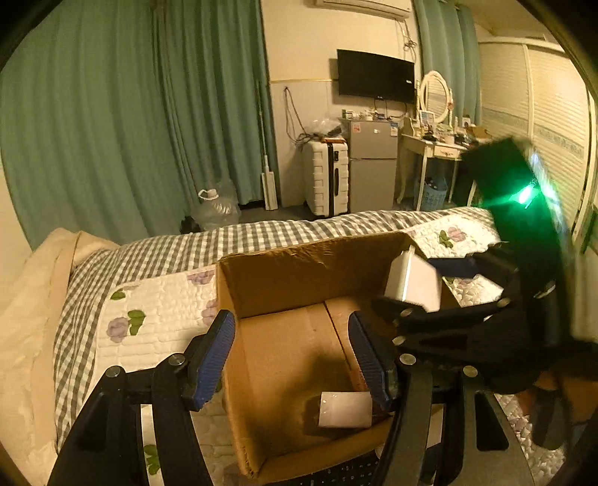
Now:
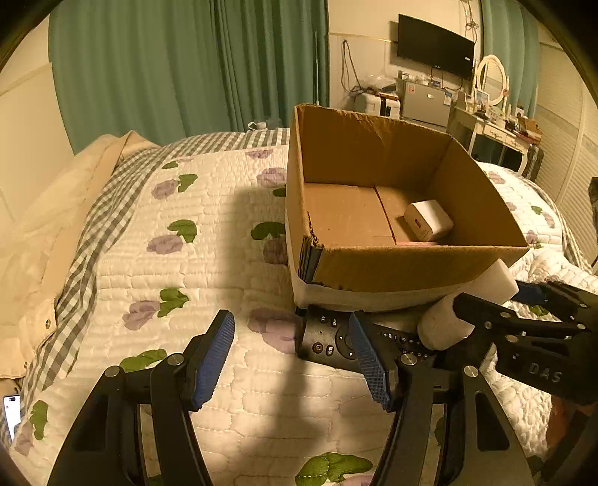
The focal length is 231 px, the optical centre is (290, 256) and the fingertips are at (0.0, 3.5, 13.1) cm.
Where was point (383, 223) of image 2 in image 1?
[335, 345]
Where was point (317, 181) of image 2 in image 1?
[260, 314]
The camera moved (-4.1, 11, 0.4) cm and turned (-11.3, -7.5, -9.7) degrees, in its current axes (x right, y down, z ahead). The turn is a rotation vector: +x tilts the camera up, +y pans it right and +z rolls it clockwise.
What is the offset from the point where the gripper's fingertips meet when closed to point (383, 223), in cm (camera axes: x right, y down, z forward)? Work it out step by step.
Same point in image 1: (335, 345)
Lens distortion: too large to triangulate
Depth by eye ≈ 26.4 cm
Right of the camera ≈ 11.3 cm
Down from the camera ≈ -4.0 cm
From the fingertips = (right, down, depth) − fingertips = (11.3, -4.0, 26.4) − (0.0, 3.5, 13.1) = (11.3, -7.5, 13.3) cm
Between the fingers? no
